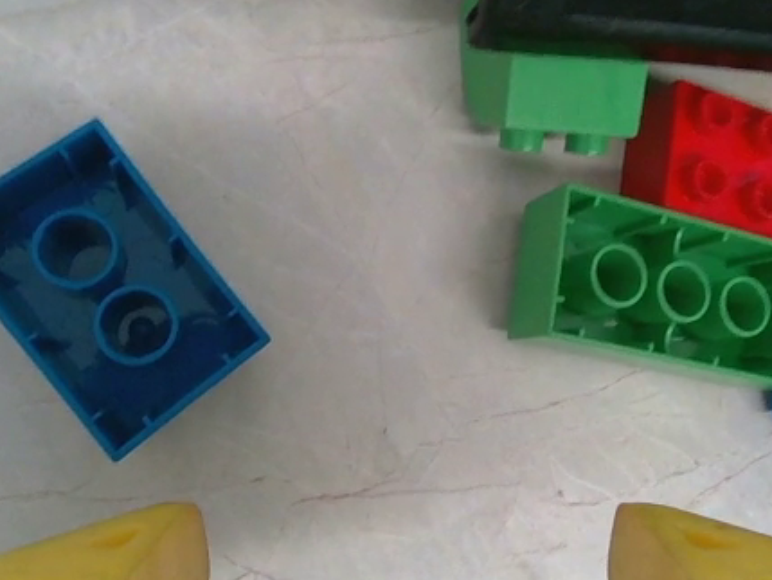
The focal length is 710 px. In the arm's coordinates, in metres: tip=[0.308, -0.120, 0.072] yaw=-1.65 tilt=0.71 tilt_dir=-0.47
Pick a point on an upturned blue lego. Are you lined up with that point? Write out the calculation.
Upturned blue lego: at (89, 283)
Spot straight below the gripper: (326, 500)
Offset right in the image ≈ -0.045 m
Offset up in the image ≈ 0.038 m
Image right, in the arm's axes = (cos(yaw), sin(yaw)) = (cos(-1.65), sin(-1.65)) = (-0.079, -0.997)
Image up, in the arm's axes = (-sin(yaw), cos(yaw)) = (0.997, -0.079)
Move = offset right * image right + offset up * image up = -0.045 * (-0.079, -0.997) + 0.038 * (0.997, -0.079) = (0.041, 0.042) m
Goal = tip + move = (0.308, -0.120) + (0.041, 0.042) = (0.349, -0.078) m
Length of the move = sqrt(0.041^2 + 0.042^2) = 0.059 m
Lined up (within 0.02 m)? 0.059 >= 0.02, so no
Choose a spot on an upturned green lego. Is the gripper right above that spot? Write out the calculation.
Upturned green lego: at (663, 283)
Spot straight below the gripper: (326, 500)
Offset right in the image ≈ 0.070 m
Offset up in the image ≈ 0.044 m
Image right, in the arm's axes = (cos(yaw), sin(yaw)) = (cos(-1.65), sin(-1.65)) = (-0.079, -0.997)
Image up, in the arm's axes = (-sin(yaw), cos(yaw)) = (0.997, -0.079)
Move = offset right * image right + offset up * image up = 0.070 * (-0.079, -0.997) + 0.044 * (0.997, -0.079) = (0.038, -0.073) m
Goal = tip + move = (0.308, -0.120) + (0.038, -0.073) = (0.346, -0.193) m
Length of the move = sqrt(0.038^2 + (-0.073)^2) = 0.082 m
Lined up (within 0.02 m)? 0.082 >= 0.02, so no
